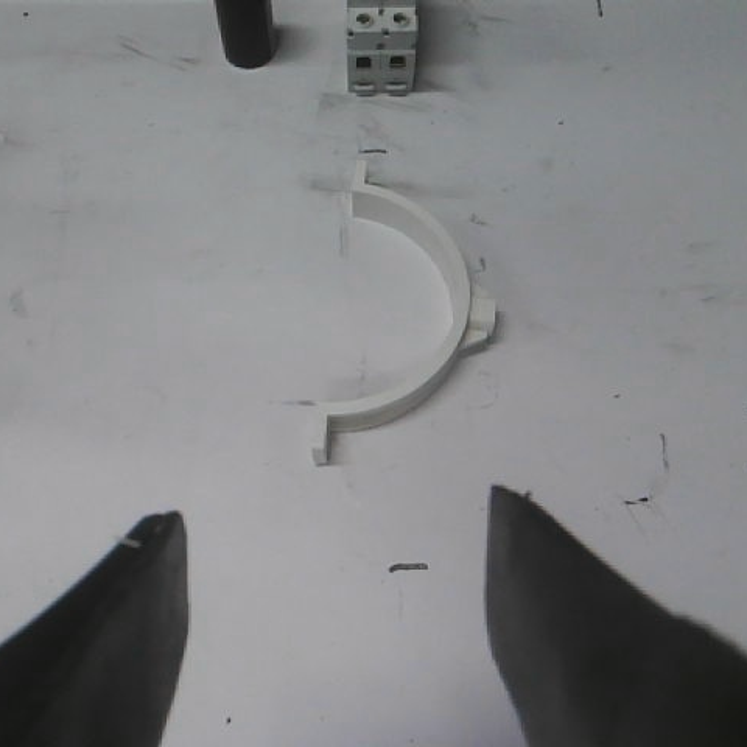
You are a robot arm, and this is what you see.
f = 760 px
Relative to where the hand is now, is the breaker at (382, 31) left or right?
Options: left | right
right
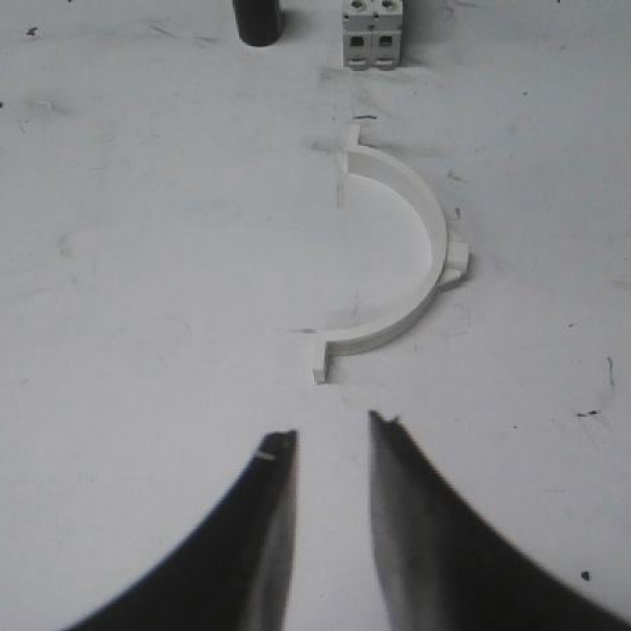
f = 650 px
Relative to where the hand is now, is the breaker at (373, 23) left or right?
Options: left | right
right
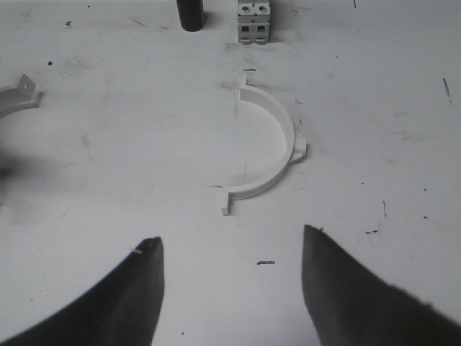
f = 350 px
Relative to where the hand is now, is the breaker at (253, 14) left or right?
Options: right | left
right
